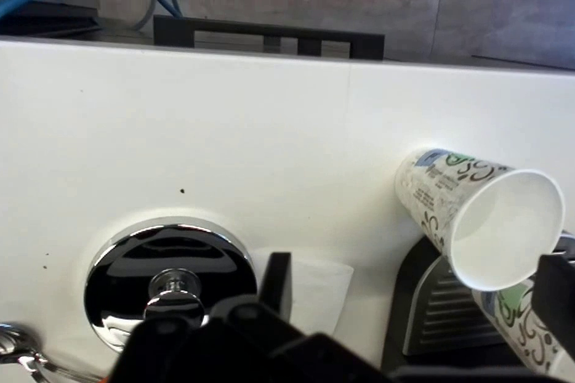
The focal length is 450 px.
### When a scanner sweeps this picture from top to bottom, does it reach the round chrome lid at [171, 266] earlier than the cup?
no

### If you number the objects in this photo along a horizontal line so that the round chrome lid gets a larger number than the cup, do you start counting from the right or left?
right

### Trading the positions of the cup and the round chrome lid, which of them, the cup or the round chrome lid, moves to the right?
the round chrome lid

